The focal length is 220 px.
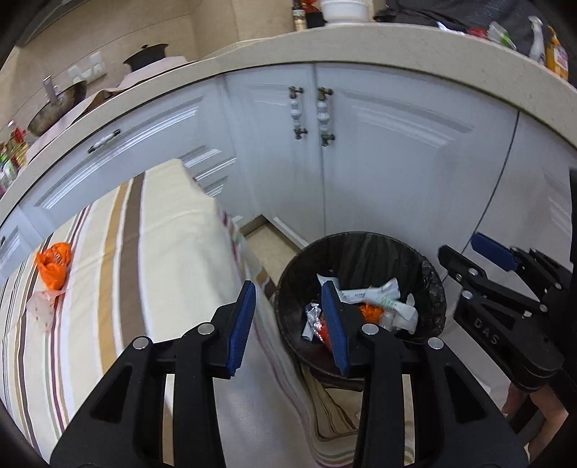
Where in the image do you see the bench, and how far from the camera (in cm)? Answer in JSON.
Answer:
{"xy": [173, 259], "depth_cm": 18.0}

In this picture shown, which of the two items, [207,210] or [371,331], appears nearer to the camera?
[371,331]

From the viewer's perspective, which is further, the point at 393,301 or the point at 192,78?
the point at 192,78

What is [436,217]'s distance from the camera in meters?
0.31

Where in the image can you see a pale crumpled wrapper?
(43,309)

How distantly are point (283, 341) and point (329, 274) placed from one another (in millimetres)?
198

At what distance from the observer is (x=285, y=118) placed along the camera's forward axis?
479mm

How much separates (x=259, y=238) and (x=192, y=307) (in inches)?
34.80

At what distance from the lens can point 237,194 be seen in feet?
2.85

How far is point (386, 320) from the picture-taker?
32.8 cm

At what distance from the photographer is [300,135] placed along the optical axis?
463 millimetres

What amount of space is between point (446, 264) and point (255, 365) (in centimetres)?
16.1

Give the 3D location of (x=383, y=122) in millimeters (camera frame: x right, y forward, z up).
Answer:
(147, 296, 172)

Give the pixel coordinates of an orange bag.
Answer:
[54, 264]

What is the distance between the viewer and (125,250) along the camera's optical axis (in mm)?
198

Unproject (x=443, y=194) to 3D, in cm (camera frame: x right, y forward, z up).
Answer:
(23.3, 27.5, 5.8)

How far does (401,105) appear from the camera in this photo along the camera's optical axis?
0.824 ft

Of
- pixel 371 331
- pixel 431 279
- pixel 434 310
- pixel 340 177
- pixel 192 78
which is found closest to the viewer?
pixel 371 331

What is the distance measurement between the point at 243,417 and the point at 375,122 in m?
0.39

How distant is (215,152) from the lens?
0.71 metres
